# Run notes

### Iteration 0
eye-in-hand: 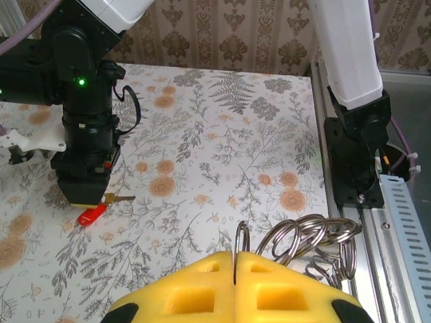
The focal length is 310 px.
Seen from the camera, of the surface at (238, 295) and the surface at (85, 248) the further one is the surface at (85, 248).
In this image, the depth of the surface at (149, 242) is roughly 429 millimetres.
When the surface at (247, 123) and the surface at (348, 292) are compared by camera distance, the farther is the surface at (247, 123).
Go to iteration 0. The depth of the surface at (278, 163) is 521 millimetres.

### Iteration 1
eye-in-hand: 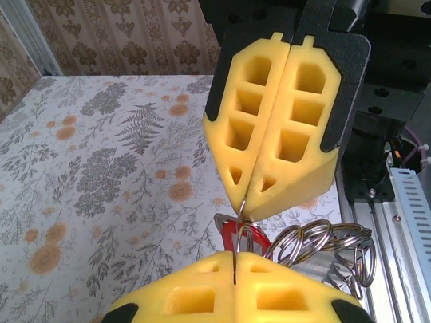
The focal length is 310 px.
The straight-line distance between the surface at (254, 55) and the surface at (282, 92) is 18 millimetres.
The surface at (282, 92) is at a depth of 108 millimetres.
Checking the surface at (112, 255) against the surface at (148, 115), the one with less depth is the surface at (112, 255).

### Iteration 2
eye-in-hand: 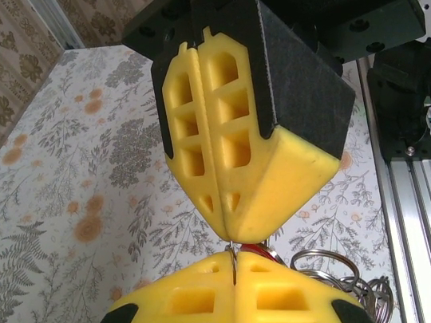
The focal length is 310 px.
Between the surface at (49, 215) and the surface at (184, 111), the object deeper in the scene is the surface at (49, 215).

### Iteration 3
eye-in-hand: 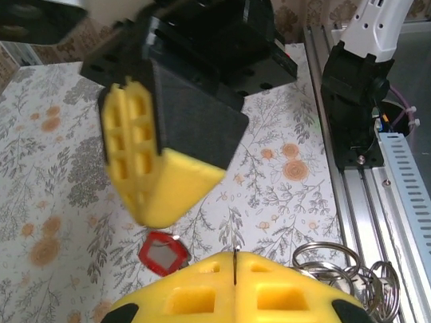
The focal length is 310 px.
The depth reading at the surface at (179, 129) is 125 millimetres.
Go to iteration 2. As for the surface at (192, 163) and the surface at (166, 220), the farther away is the surface at (166, 220).
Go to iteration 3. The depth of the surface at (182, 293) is 73 millimetres.
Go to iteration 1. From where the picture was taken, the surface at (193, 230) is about 474 millimetres away.
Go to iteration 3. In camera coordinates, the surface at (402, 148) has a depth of 485 millimetres.
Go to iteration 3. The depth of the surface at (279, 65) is 140 millimetres.
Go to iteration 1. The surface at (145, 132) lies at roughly 634 millimetres from the camera.
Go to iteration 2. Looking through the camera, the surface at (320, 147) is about 91 millimetres away.
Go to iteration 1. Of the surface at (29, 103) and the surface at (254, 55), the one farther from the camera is the surface at (29, 103).
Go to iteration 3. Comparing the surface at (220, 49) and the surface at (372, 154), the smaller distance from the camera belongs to the surface at (220, 49).
